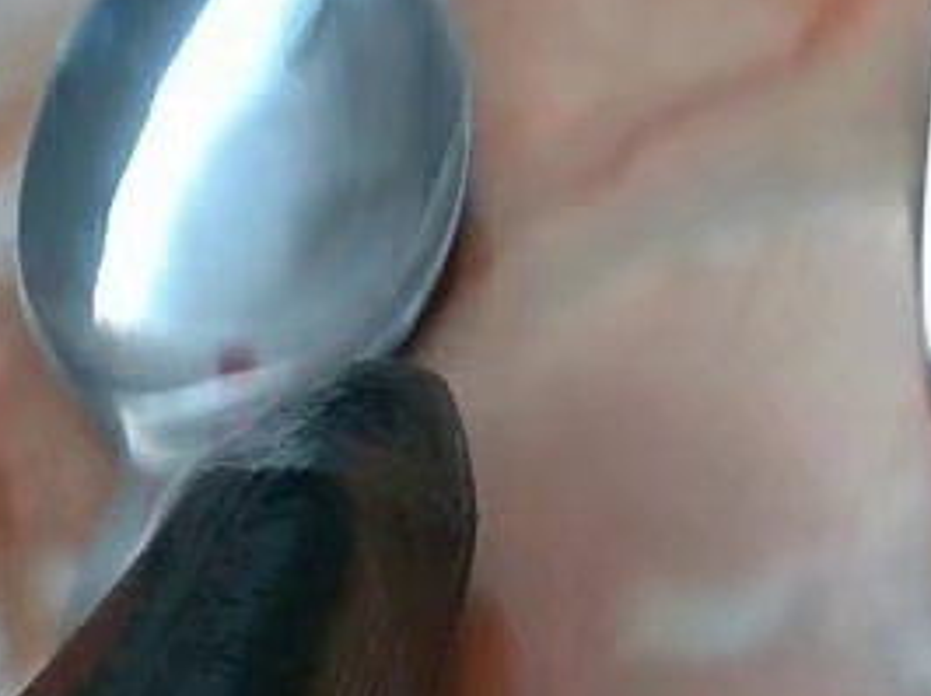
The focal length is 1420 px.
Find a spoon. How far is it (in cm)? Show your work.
Pixel: (236, 134)
Edges: (39, 334), (442, 3)
Apparent size = √((442 − 39)² + (334 − 3)²) = 522 px
Actual size ≈ 4.8 cm
Distance from the camera = focal length × actual size / apparent size = 1420 × 4.8 / 522 = 13.1 cm
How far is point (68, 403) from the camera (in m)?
0.119
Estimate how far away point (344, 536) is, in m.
0.073
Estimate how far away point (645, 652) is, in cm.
10.8
